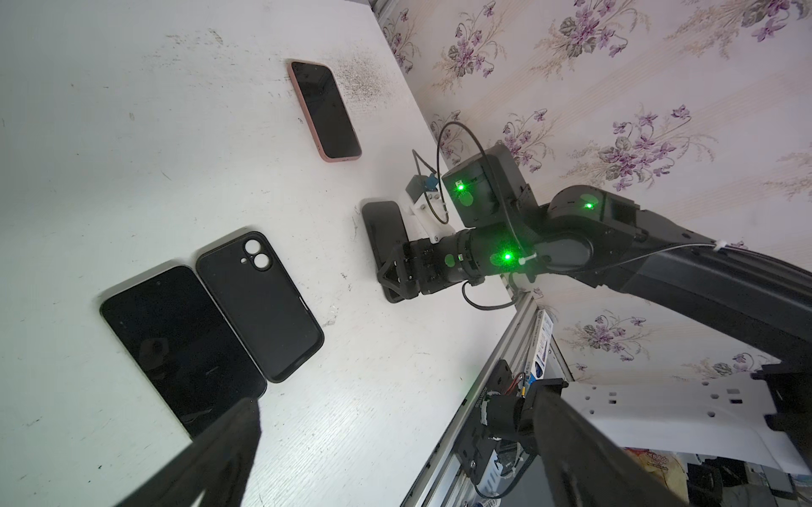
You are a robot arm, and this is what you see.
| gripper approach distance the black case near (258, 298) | 196 mm. |
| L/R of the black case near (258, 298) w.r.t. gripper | Left. |
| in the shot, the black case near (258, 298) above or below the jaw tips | Above. |
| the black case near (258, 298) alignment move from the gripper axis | 158 mm left, 99 mm down. |
